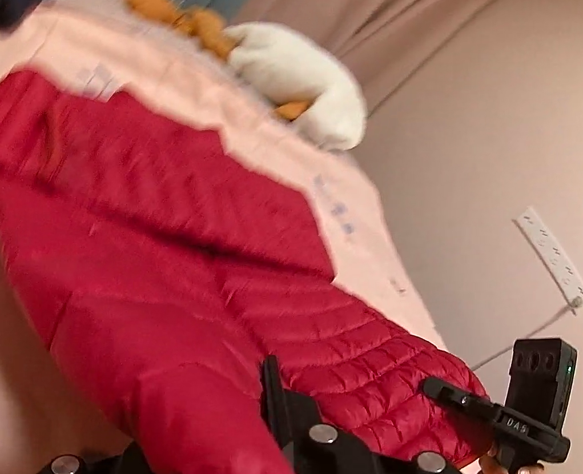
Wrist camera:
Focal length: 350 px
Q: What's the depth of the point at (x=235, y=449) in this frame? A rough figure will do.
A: Relative to the camera, the point at (x=235, y=449) sits at a depth of 6 cm.
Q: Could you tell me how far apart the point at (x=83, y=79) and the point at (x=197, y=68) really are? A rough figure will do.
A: The vector from the point at (x=83, y=79) to the point at (x=197, y=68) has a length of 24 cm.
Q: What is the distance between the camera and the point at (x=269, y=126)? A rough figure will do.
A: Looking through the camera, the point at (x=269, y=126) is about 76 cm away.
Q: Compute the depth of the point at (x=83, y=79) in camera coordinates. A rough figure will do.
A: The camera sees the point at (x=83, y=79) at a depth of 42 cm.
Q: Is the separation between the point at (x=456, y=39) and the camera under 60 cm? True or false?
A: False
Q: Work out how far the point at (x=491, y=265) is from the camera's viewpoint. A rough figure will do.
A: In camera coordinates, the point at (x=491, y=265) has a depth of 111 cm.
